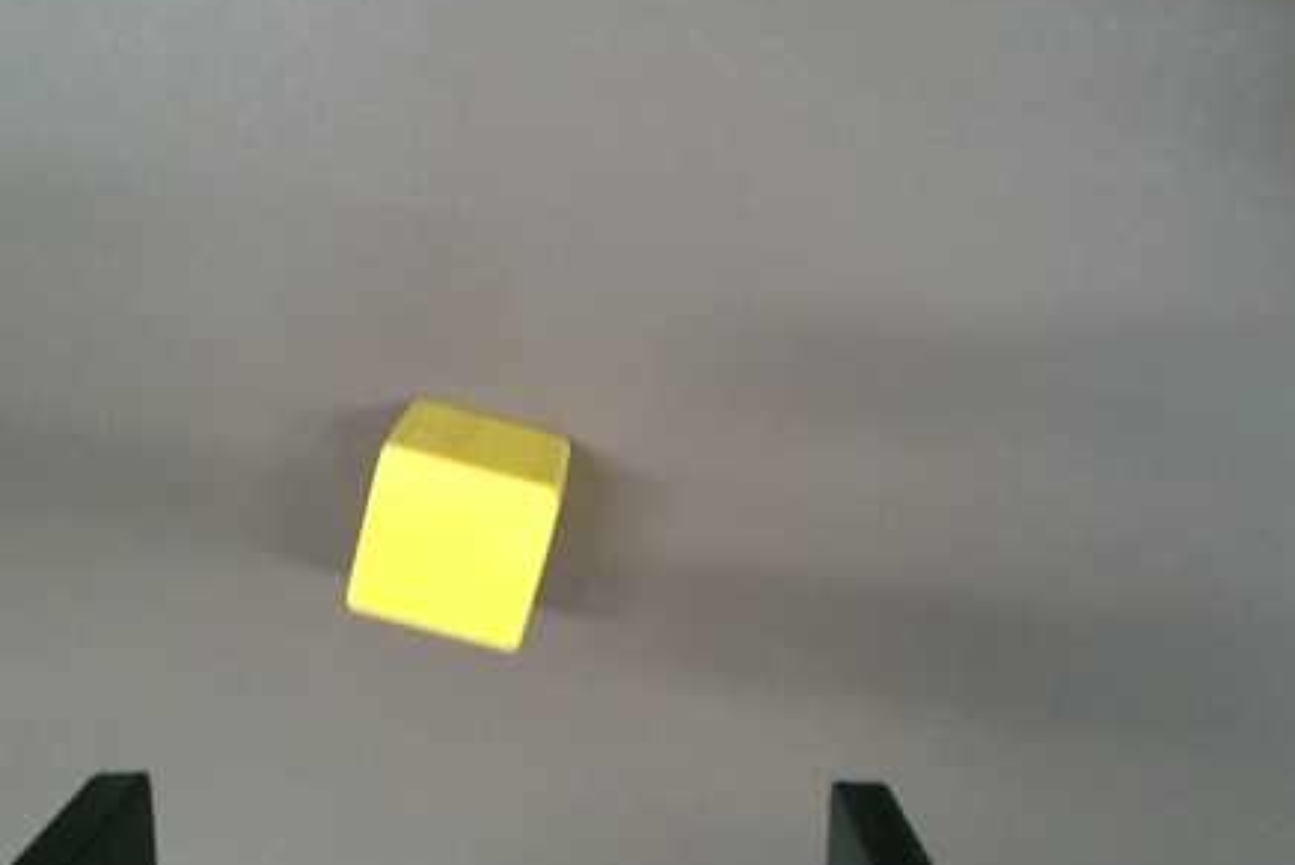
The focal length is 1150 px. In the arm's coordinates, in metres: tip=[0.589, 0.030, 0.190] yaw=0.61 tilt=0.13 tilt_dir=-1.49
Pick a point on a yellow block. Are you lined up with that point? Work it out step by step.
Yellow block: at (467, 488)
Where the gripper would land: (568, 481)
Gap right in the image ≈ -0.025 m
Gap up in the image ≈ 0.002 m
Image right, in the arm's axes = (cos(yaw), sin(yaw)) = (cos(0.61), sin(0.61)) = (0.820, 0.573)
Image up, in the arm's axes = (-sin(yaw), cos(yaw)) = (-0.573, 0.820)
Move = gap right × image right + gap up × image up = -0.025 × (0.820, 0.573) + 0.002 × (-0.573, 0.820) = (-0.022, -0.013) m
New position = tip + move = (0.589, 0.030) + (-0.022, -0.013) = (0.567, 0.017) m
Distance to move = √((-0.022)² + (-0.013)²) = 0.026 m
Lined up (within 0.02 m)? 0.026 ≥ 0.02, so no
